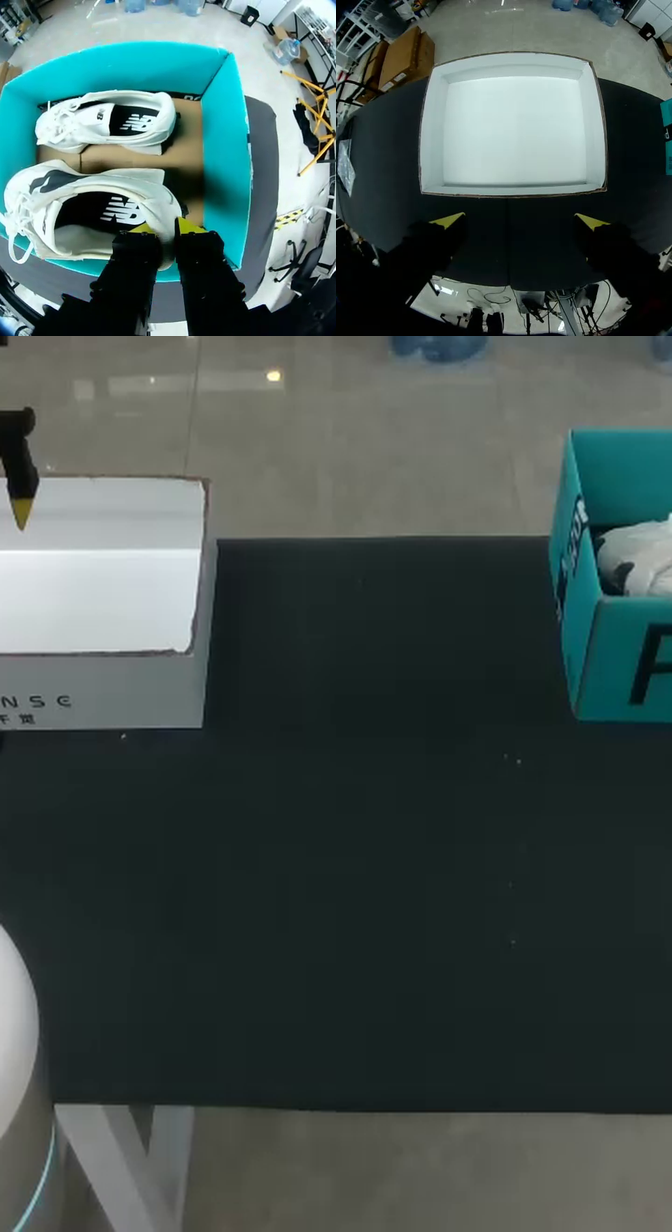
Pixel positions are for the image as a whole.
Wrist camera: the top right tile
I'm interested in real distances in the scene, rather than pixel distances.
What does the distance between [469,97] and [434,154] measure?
0.175 m

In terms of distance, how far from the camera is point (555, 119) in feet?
1.106

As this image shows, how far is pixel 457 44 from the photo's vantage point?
3.725 ft

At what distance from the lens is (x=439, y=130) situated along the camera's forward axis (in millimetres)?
348

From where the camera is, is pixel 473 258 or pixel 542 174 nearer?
pixel 542 174

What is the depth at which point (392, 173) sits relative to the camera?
399mm

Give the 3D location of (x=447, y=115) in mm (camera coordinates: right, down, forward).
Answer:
(-157, -141, 367)

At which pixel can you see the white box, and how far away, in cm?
[514, 125], 34.9 cm

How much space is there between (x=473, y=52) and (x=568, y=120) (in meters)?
1.384

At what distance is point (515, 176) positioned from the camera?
35.3cm

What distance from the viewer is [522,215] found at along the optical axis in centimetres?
35.6

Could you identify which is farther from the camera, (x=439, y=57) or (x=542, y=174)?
(x=439, y=57)

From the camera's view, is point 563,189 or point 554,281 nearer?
point 563,189

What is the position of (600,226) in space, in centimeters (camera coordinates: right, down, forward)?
(5.5, 3.5, 6.7)

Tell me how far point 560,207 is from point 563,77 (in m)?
0.350

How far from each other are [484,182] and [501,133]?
0.417ft

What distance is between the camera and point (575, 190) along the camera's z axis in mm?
253

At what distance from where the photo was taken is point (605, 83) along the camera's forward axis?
314mm
